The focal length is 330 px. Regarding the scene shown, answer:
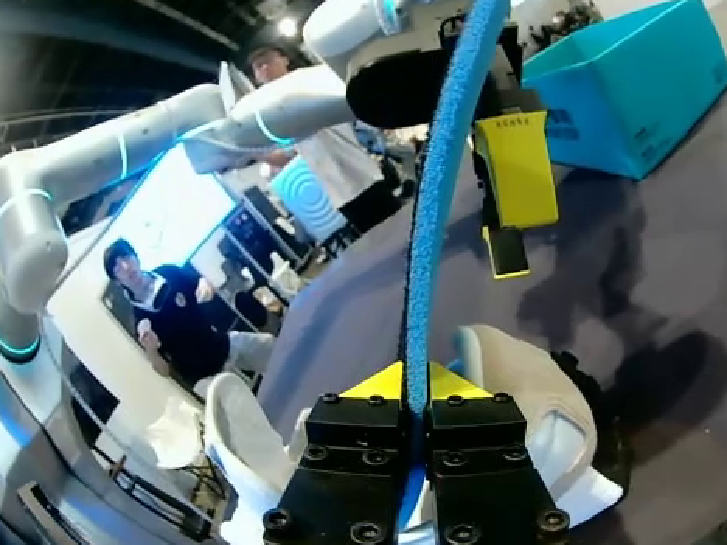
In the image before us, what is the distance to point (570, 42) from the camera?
454 mm

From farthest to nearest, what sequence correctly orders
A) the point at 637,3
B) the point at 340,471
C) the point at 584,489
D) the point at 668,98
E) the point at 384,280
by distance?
the point at 637,3, the point at 384,280, the point at 668,98, the point at 584,489, the point at 340,471

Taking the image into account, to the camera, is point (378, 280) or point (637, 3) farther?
point (637, 3)

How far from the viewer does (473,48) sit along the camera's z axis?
5.4 centimetres

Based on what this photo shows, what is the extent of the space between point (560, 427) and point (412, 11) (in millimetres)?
266

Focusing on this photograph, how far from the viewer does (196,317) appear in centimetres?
169.9

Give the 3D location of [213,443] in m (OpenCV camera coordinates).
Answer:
(-0.064, 0.071, 0.112)

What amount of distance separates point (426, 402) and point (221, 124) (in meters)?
0.536

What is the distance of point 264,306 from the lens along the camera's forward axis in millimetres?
3821

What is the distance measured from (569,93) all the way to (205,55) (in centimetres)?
684.2

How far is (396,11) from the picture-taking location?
19.6 cm

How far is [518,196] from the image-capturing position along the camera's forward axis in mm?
100

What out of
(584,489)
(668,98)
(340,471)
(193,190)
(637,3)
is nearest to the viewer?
(340,471)

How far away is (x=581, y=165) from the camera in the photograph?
338 millimetres

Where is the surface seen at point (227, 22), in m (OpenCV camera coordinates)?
(-2.824, -4.508, 4.436)

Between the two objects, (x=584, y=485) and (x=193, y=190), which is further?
(x=193, y=190)

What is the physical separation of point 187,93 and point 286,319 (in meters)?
0.577

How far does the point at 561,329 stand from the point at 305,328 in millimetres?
524

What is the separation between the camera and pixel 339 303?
62.5 cm

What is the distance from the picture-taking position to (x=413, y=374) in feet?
0.295

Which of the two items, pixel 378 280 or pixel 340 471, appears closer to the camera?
pixel 340 471

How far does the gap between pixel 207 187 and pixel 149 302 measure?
0.797 meters

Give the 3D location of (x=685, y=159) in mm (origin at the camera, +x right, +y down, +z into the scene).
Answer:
(324, -110, 195)
